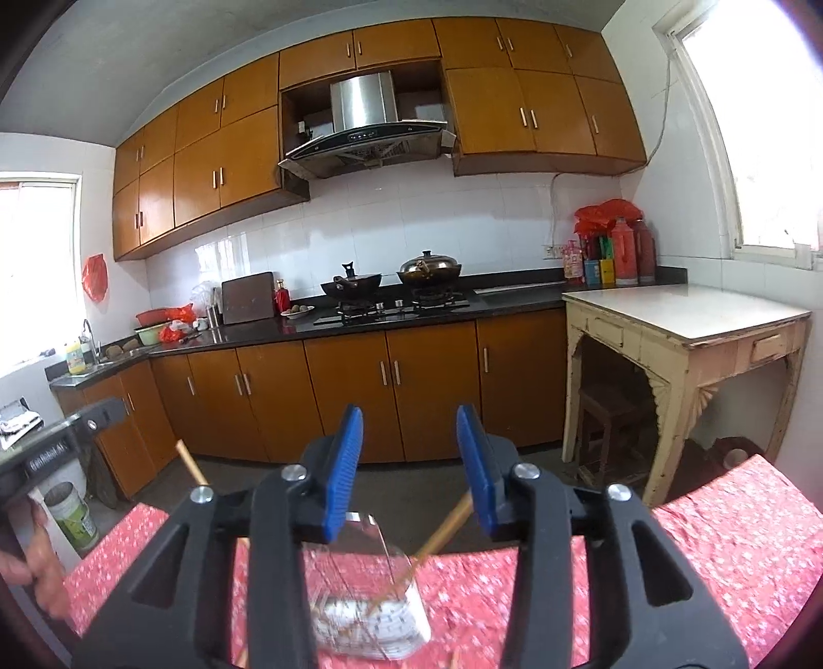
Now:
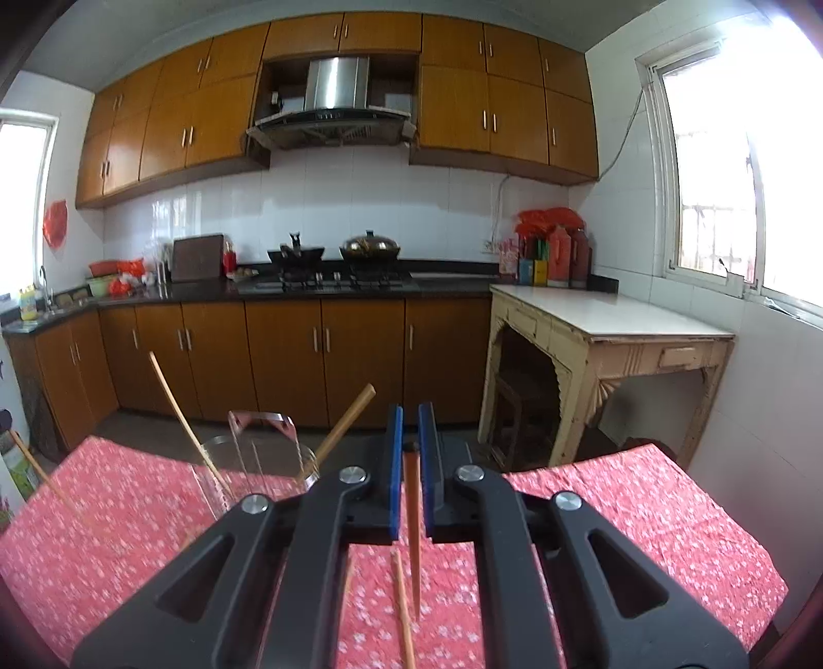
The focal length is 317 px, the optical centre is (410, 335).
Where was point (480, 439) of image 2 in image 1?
[564, 458]
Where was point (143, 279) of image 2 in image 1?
[194, 325]
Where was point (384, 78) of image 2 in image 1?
[409, 91]
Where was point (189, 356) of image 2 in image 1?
[249, 400]
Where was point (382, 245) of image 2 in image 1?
[442, 264]
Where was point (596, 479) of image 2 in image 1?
[712, 509]
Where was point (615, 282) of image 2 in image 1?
[684, 271]
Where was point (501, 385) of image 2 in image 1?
[587, 401]
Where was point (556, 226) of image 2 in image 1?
[616, 220]
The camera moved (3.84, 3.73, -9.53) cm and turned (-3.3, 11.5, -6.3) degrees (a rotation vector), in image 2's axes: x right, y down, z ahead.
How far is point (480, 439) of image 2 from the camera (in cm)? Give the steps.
Match in image 1: (564, 458)
Lens distortion: too large to triangulate
Depth by eye ≈ 154.0 cm
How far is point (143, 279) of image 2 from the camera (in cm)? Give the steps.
Match in image 1: (194, 325)
Lens distortion: too large to triangulate
Depth by eye ≈ 160.5 cm
